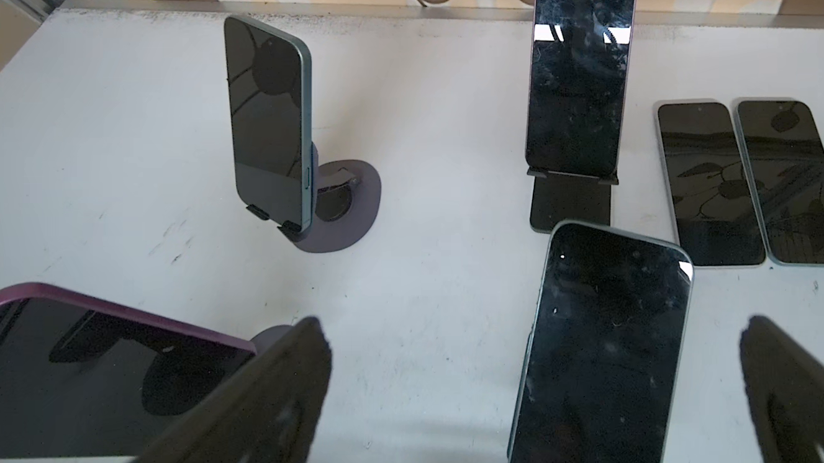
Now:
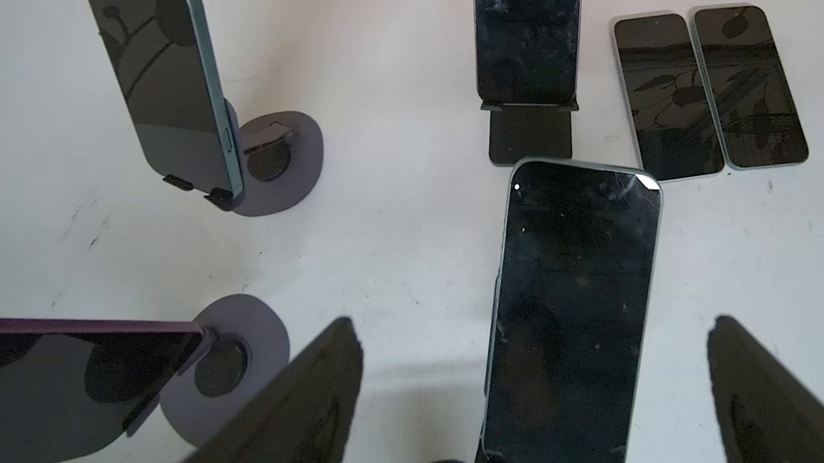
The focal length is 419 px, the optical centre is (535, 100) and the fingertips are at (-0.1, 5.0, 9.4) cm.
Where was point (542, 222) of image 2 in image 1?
[577, 284]
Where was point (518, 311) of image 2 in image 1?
[548, 371]
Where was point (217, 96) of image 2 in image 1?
[306, 139]
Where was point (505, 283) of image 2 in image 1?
[537, 339]
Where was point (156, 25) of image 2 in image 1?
[250, 74]
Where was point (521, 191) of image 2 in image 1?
[558, 251]
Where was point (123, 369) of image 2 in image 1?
[177, 381]
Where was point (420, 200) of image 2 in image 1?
[461, 256]
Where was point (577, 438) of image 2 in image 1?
out of view
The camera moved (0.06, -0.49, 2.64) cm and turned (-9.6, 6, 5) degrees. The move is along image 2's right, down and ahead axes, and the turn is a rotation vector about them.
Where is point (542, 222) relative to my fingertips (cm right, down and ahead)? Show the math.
Same point in image 1: (577, 284)
Lens distortion: small, but non-square pixels can throw off triangulation
Depth ≈ 19.3 cm
Right of the camera ≈ 0.3 cm
Down from the camera ≈ 5.3 cm
Offset = (right, down, depth) − fingertips = (0.3, 5.3, 19.3) − (-0.1, 5.0, 9.4) = (0.4, 0.3, 9.9) cm
Between the fingers? no
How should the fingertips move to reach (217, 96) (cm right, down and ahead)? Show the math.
Same point in image 1: (306, 139)
Lens distortion: small
With the camera's turn undone = (306, 139) rotated by (9.6, -6, -5) degrees = (248, 92)
Parallax in x = 248 − 217 = 31 px
Pixels from centre = 248 − 535 = -287 px
Depth = (focal length × move right − pixels from centre × move ahead) / parallax = (419 × 0.06 − (-287) × 2.64) / 31 = (25.14 − (-757.68)) / 31 = 782.82 / 31 = 25.3 cm
Right of the camera ≈ -19.4 cm
Down from the camera ≈ -0.2 cm
Offset = (right, down, depth) − fingertips = (-19.4, -0.2, 25.3) − (-0.1, 5.0, 9.4) = (-19.3, -5.2, 15.9) cm
Between the fingers? no
